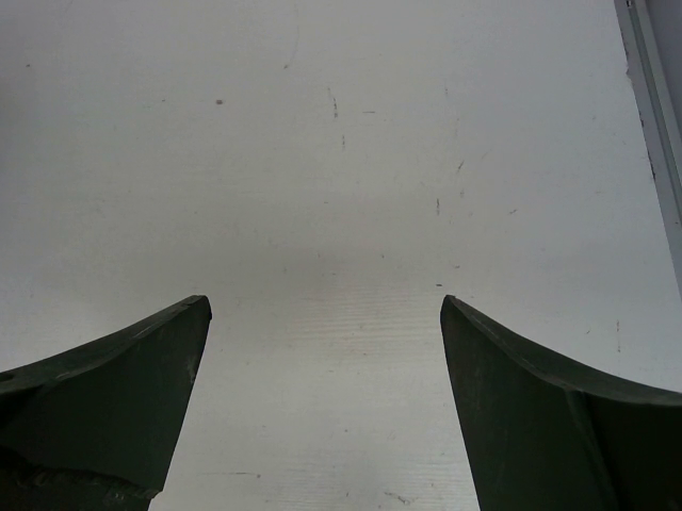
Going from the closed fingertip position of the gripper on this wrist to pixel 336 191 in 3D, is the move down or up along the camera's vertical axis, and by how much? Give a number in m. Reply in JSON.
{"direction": "up", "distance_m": 0.079}

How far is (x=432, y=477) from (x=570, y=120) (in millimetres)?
328

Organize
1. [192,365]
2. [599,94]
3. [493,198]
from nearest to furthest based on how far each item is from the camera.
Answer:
[192,365] < [493,198] < [599,94]

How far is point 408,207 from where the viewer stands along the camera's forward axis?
361 millimetres

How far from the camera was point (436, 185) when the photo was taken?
0.365m

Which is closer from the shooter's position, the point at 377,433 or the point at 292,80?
the point at 377,433

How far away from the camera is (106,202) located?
37.5 centimetres

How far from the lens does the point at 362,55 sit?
406 mm

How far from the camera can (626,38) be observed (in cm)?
40.8

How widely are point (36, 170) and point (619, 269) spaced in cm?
52.4

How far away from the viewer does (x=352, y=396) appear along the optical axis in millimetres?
320

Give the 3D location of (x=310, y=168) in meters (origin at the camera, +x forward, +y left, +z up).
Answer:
(0.375, 0.028, 0.084)

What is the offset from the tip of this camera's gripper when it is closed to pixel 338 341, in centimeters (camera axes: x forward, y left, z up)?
(18.3, -0.4, -4.7)

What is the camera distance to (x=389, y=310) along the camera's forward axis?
337 mm

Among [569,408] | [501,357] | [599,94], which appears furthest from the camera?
[599,94]

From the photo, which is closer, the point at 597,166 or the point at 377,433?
the point at 377,433

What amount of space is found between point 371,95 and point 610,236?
244 millimetres

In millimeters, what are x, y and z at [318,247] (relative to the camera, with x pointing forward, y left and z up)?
(355, 20, 12)

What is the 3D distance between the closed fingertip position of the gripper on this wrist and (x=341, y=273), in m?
0.198

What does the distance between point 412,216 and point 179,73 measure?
0.272 m

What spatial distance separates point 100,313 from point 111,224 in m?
0.080

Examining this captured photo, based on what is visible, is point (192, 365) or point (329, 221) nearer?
point (192, 365)

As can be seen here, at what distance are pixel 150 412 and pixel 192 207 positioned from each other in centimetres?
29.0

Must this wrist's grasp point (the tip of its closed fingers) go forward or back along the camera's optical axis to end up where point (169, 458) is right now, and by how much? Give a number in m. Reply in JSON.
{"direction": "back", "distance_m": 0.029}

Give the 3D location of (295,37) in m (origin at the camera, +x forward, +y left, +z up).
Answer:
(0.416, 0.046, 0.225)

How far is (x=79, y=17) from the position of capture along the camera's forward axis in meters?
0.436

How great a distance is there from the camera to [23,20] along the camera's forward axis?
1.436ft
